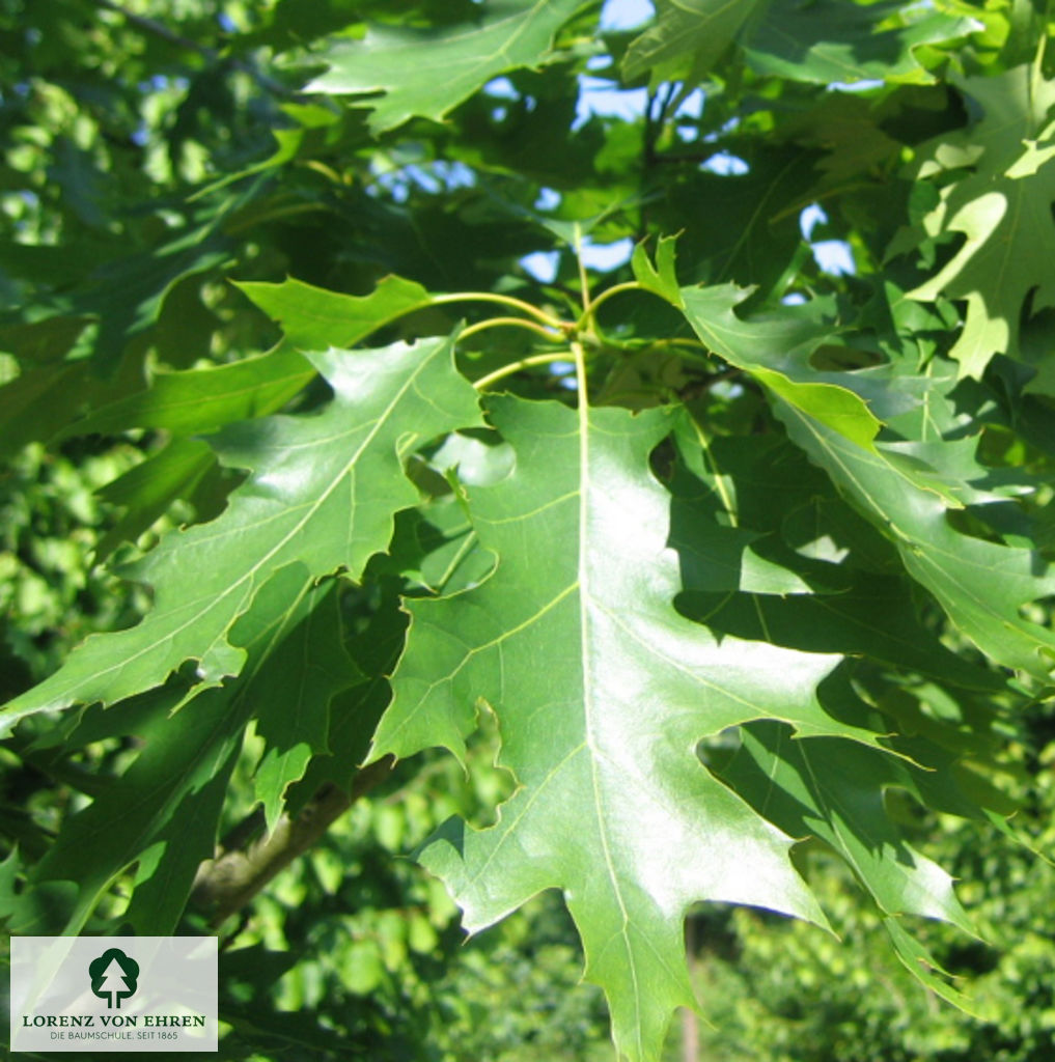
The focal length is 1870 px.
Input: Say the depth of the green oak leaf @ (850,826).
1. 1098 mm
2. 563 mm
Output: 2.
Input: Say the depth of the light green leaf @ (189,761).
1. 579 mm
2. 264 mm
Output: 1.
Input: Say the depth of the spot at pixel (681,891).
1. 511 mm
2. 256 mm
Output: 1.
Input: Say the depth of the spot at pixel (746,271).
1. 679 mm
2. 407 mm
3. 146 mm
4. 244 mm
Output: 1.
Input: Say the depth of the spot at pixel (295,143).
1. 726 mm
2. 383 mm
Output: 1.
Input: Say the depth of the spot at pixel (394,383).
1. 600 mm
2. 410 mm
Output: 1.
